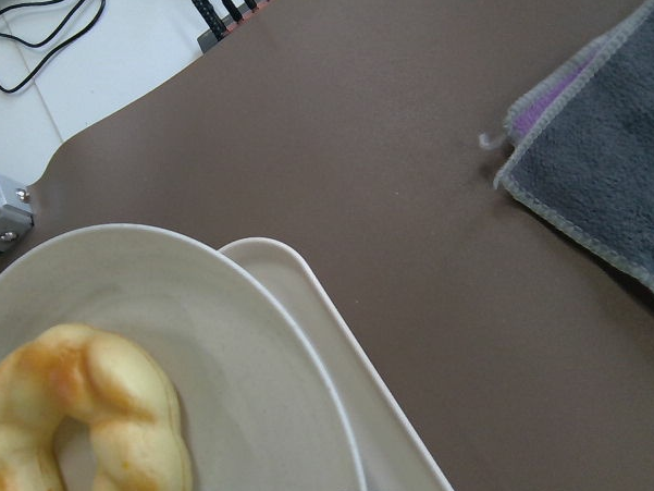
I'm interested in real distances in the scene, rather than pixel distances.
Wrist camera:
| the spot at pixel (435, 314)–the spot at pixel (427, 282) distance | 15 millimetres |
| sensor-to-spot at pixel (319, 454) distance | 174 millimetres |
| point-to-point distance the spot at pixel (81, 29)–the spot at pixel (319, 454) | 485 millimetres |
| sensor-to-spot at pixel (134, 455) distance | 174 millimetres |
